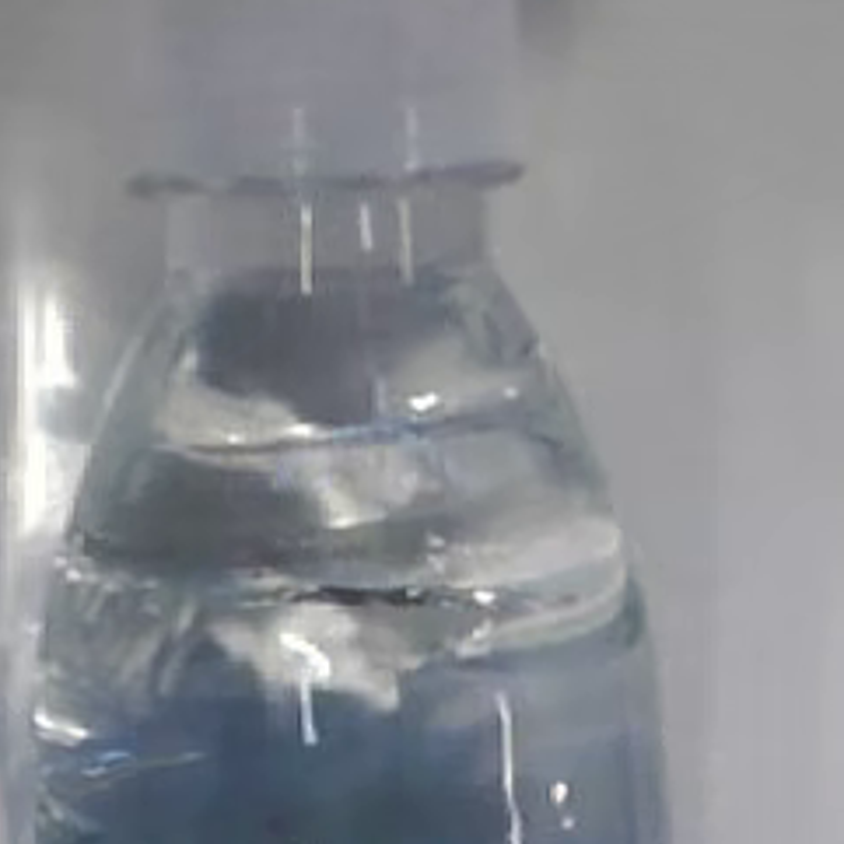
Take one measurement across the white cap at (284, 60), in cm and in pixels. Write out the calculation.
Physical size ≈ 3.5 cm
Endpoints: (157, 63), (514, 56)
Size in pixels = √((514 − 157)² + (63 − 56)²) = 357 px
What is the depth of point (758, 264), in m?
0.188
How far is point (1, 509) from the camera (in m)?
0.177
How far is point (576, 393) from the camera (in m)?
0.188
